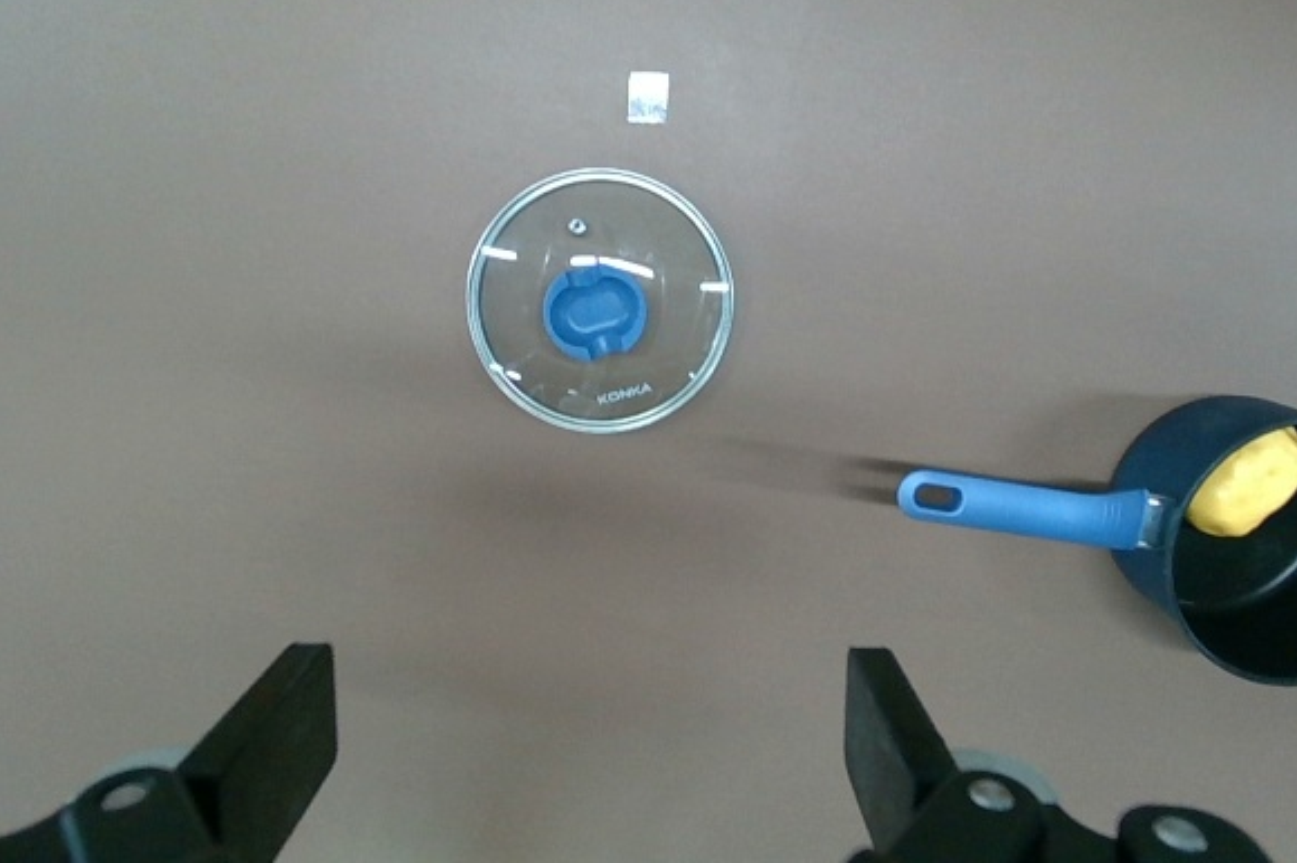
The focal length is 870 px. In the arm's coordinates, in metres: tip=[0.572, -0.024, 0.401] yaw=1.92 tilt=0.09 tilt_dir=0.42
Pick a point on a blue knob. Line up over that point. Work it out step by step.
Blue knob: pixel (593, 305)
Where the gripper would land: (627, 331)
Gap right in the picture ≈ -0.020 m
Gap up in the picture ≈ 0.016 m
Picture right, in the arm's axes = (cos(yaw), sin(yaw)) = (cos(1.92), sin(1.92)) = (-0.342, 0.940)
Picture up, in the arm's axes = (-sin(yaw), cos(yaw)) = (-0.940, -0.342)
Move = gap right × picture right + gap up × picture up = -0.020 × (-0.342, 0.940) + 0.016 × (-0.940, -0.342) = (-0.008, -0.024) m
Target = tip + move = (0.572, -0.024) + (-0.008, -0.024) = (0.564, -0.048) m
Length of the move = √((-0.008)² + (-0.024)²) = 0.025 m
Lined up before the move (within 0.02 m)? 0.025 ≥ 0.02, so no
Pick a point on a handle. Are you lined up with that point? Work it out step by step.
Handle: pixel (1121, 517)
Where the gripper would land: (627, 331)
Gap right in the picture ≈ 0.286 m
Gap up in the picture ≈ -0.108 m
Picture right, in the arm's axes = (cos(yaw), sin(yaw)) = (cos(1.92), sin(1.92)) = (-0.342, 0.940)
Picture up, in the arm's axes = (-sin(yaw), cos(yaw)) = (-0.940, -0.342)
Move = gap right × picture right + gap up × picture up = 0.286 × (-0.342, 0.940) + (-0.108) × (-0.940, -0.342) = (0.004, 0.306) m
Target = tip + move = (0.572, -0.024) + (0.004, 0.306) = (0.576, 0.282) m
Length of the move = √(0.004² + 0.306²) = 0.306 m
Lined up (within 0.02 m)? 0.306 ≥ 0.02, so no
